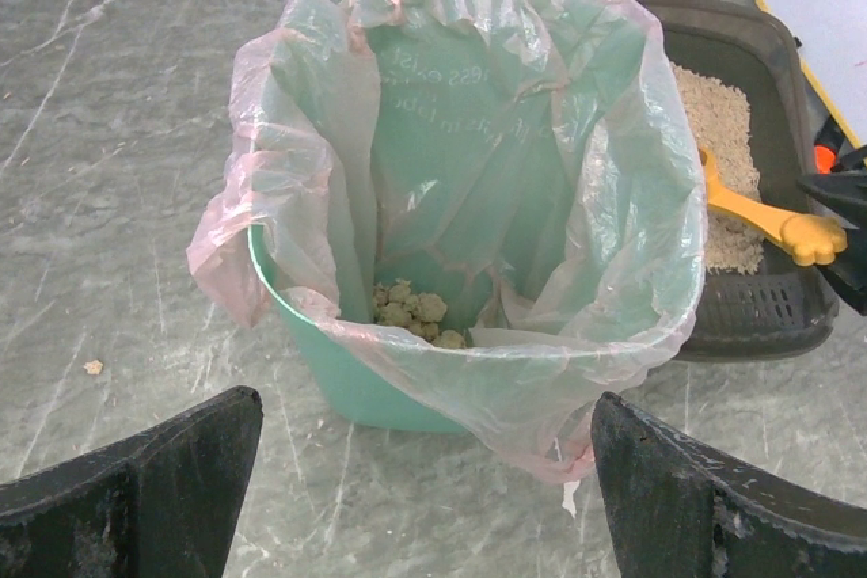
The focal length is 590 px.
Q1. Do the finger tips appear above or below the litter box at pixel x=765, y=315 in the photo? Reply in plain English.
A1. In the photo, the finger tips are below the litter box at pixel x=765, y=315.

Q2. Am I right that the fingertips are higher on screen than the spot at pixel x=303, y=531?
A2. Yes.

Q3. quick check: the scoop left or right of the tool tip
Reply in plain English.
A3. Looks like right.

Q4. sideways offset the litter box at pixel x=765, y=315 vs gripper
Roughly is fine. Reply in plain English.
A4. 27 centimeters to the right, more or less.

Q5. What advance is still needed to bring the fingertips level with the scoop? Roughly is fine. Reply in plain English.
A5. The scoop: 26 centimeters.

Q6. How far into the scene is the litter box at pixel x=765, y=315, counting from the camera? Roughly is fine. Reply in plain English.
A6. Its depth is about 48 centimeters.

